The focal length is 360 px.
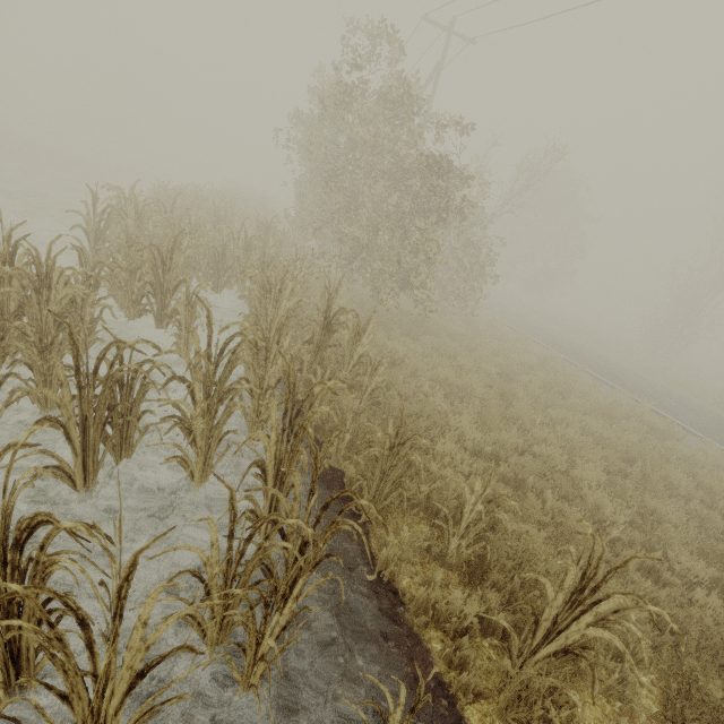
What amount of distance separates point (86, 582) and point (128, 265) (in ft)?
17.6

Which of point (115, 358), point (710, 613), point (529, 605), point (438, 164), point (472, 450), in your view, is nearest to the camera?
point (529, 605)

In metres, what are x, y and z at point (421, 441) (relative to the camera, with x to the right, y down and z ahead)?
(0.58, 0.78, 3.54)

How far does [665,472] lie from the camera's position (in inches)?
273

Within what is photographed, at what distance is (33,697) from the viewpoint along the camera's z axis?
85.6 inches

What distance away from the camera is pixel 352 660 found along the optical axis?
2844mm

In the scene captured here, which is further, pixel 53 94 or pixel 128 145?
pixel 53 94

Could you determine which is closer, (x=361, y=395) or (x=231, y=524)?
(x=231, y=524)

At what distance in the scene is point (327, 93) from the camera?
11.3 meters

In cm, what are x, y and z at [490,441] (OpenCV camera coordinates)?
(222, 138, 626)

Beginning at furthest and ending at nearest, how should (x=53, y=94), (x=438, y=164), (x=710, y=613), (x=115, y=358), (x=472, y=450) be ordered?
1. (x=53, y=94)
2. (x=438, y=164)
3. (x=472, y=450)
4. (x=710, y=613)
5. (x=115, y=358)

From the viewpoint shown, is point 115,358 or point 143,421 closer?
point 115,358

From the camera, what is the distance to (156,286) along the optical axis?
6297mm

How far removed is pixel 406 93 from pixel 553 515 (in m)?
11.1

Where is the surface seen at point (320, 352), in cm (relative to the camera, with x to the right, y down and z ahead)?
(-66, -15, 575)

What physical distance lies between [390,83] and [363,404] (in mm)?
8565

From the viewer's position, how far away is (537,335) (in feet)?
65.6

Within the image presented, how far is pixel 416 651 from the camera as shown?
302 cm

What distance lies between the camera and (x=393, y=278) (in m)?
11.2

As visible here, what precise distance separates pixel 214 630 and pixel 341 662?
1015 millimetres

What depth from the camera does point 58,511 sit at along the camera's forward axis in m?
3.24

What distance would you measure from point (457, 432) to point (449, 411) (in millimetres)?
1298
